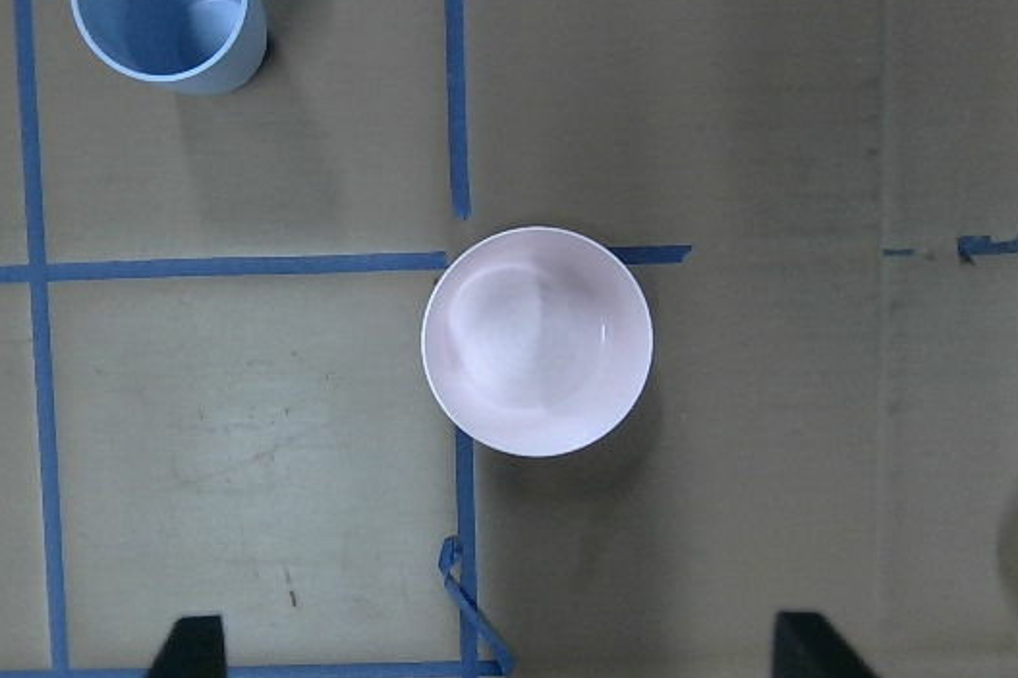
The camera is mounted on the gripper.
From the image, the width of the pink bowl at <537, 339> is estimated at 12.1 centimetres.
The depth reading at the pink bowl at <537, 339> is 50.7 centimetres.
